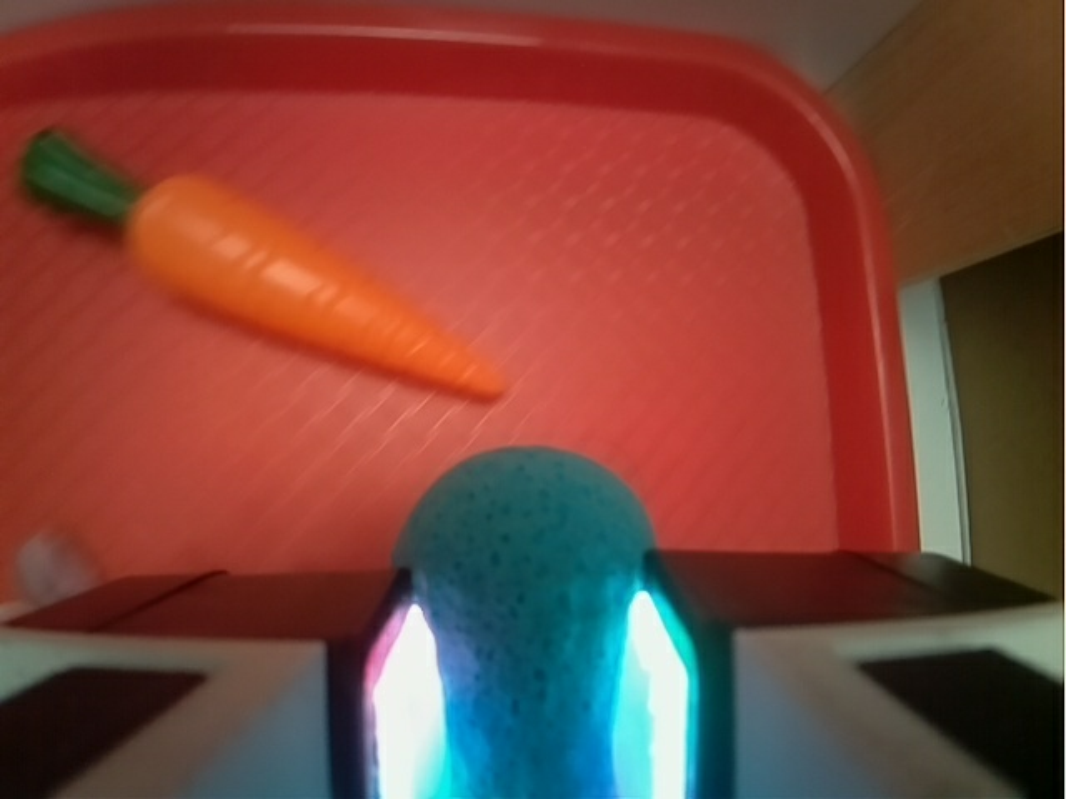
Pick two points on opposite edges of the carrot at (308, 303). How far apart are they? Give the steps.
Real size: about 13.4 cm
Endpoints: (31, 138), (461, 395)
Size in the image = sqrt((461 - 31)^2 + (395 - 138)^2) = 501 px
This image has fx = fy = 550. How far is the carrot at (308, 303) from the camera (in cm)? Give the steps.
Depth = focal length * real size / size in the image = 550 * 13.4 / 501 = 14.7 cm
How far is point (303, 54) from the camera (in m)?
0.152
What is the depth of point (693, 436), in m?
0.171
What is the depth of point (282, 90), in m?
0.158
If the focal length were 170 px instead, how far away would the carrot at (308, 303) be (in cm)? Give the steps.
Depth = focal length * real size / size in the image = 170 * 13.4 / 501 = 4.5 cm
